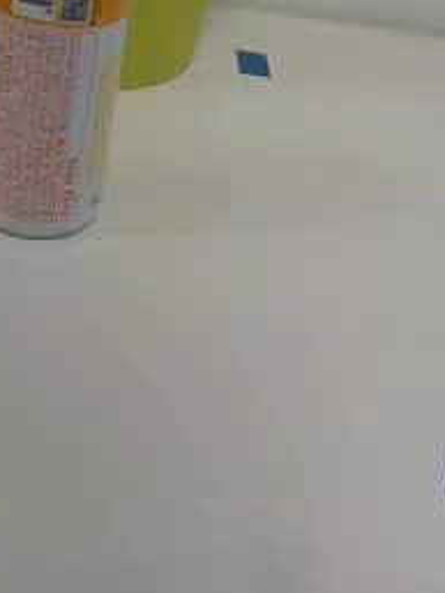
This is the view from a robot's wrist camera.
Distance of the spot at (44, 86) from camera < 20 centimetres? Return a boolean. false
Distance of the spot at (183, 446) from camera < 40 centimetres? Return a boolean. true
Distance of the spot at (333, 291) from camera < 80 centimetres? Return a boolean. true
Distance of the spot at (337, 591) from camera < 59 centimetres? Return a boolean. true
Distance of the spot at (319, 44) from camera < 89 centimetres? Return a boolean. true
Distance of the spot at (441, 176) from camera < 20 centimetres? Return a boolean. false
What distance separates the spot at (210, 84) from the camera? approx. 50.7 centimetres
